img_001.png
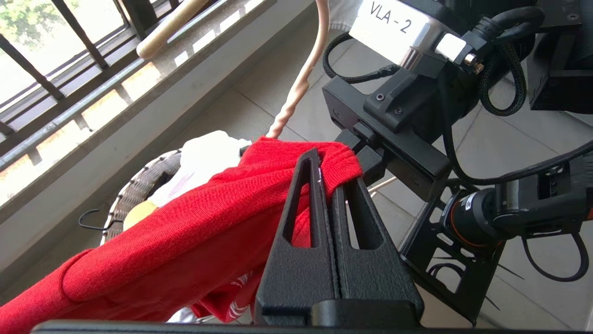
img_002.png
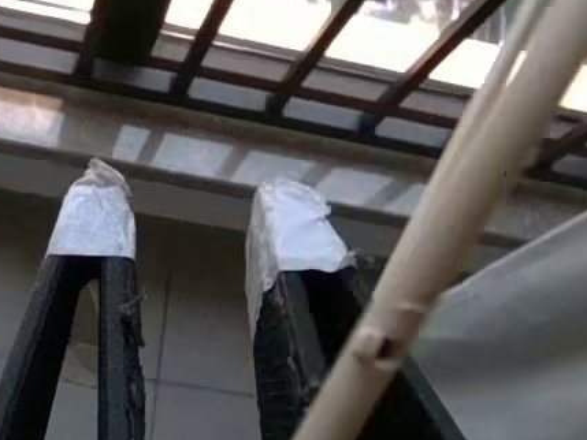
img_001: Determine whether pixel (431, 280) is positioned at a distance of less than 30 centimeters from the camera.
No
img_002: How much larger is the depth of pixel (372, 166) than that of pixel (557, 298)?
62.4 centimeters
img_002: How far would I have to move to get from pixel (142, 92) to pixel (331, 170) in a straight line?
27.9 centimeters
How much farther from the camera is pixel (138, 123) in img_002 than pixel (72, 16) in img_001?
52.0 centimeters
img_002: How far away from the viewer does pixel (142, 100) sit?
114.2 centimeters
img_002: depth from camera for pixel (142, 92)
113.5 centimeters
